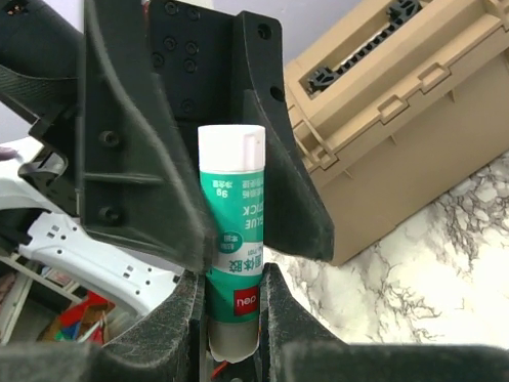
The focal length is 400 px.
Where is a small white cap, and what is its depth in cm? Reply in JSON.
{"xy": [228, 147], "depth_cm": 11.0}
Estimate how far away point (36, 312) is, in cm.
285.9
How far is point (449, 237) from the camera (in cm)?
49.3
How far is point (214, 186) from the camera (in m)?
0.115
